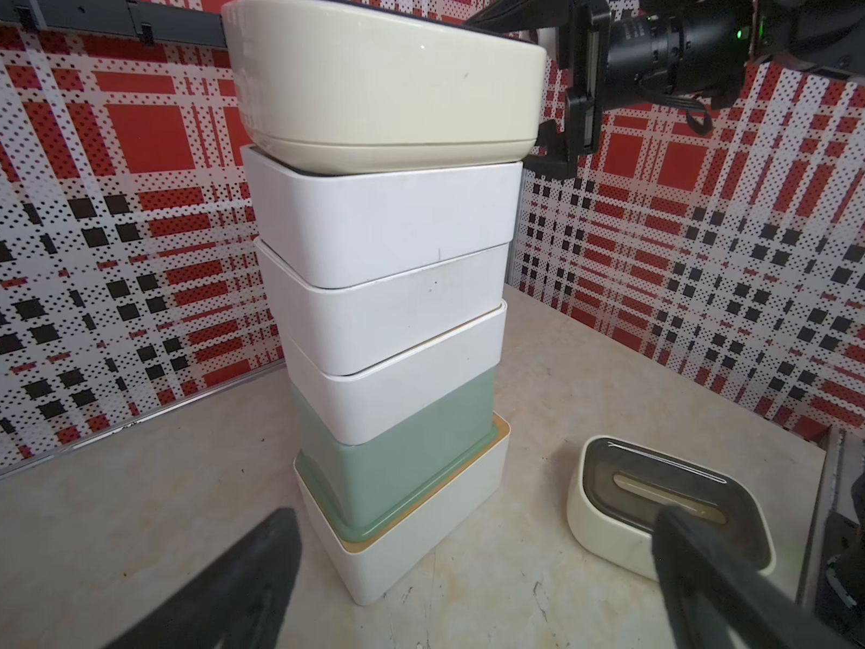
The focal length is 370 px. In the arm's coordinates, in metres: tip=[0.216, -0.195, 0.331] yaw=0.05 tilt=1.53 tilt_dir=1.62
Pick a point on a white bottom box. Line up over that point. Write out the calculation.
White bottom box: pixel (427, 539)
Going straight down, the gripper lands: below the image
Gap right in the image ≈ -0.031 m
Gap up in the image ≈ 0.172 m
Image right, in the arm's axes = (cos(yaw), sin(yaw)) = (cos(0.05), sin(0.05)) = (0.999, 0.050)
Image up, in the arm's axes = (-sin(yaw), cos(yaw)) = (-0.050, 0.999)
Move = gap right · image right + gap up · image up = -0.031 · (0.999, 0.050) + 0.172 · (-0.050, 0.999) = (-0.040, 0.170) m
New position = tip + move = (0.216, -0.195) + (-0.040, 0.170) = (0.176, -0.025) m
Distance to move = √((-0.040)² + 0.170²) = 0.175 m
Lined up before the move (within 0.02 m)? 0.175 ≥ 0.02, so no
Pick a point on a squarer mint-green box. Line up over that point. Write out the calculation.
Squarer mint-green box: pixel (400, 477)
Going straight down, the gripper lands: below the image
Gap right in the image ≈ -0.054 m
Gap up in the image ≈ 0.162 m
Image right, in the arm's axes = (cos(yaw), sin(yaw)) = (cos(0.05), sin(0.05)) = (0.999, 0.050)
Image up, in the arm's axes = (-sin(yaw), cos(yaw)) = (-0.050, 0.999)
Move = gap right · image right + gap up · image up = -0.054 · (0.999, 0.050) + 0.162 · (-0.050, 0.999) = (-0.062, 0.159) m
New position = tip + move = (0.216, -0.195) + (-0.062, 0.159) = (0.154, -0.036) m
Distance to move = √((-0.062)² + 0.159²) = 0.171 m
Lined up before the move (within 0.02 m)? 0.171 ≥ 0.02, so no
